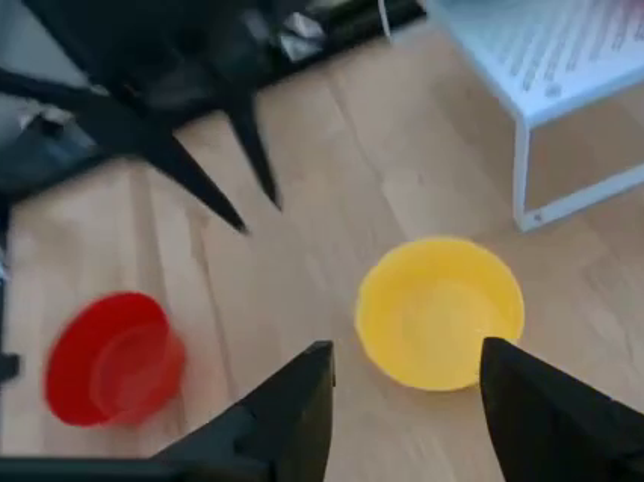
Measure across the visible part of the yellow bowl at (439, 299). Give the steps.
Physical span ≈ 11.9 cm
Edge pixels: (381, 369), (493, 254)
Span in pixels = sqrt((493 - 381)^2 + (369 - 254)^2) = 161 px
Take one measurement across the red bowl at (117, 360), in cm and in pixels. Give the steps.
Physical span ≈ 11.6 cm
Edge pixels: (49, 359), (185, 359)
Span in pixels = 185 - 49 = 136 px
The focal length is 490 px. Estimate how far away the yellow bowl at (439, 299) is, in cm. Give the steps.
Distance = focal length * physical span / span in pixels = 490 * 11.9 / 161 = 36.2 cm
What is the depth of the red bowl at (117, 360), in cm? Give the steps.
Distance = focal length * physical span / span in pixels = 490 * 11.6 / 136 = 41.8 cm
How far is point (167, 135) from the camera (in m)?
0.223
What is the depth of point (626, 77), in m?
0.302
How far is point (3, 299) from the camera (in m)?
0.530
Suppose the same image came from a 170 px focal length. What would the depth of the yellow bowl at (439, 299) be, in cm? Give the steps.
Distance = focal length * physical span / span in pixels = 170 * 11.9 / 161 = 12.6 cm
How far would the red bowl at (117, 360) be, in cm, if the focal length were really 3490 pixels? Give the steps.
Distance = focal length * physical span / span in pixels = 3490 * 11.6 / 136 = 297.7 cm
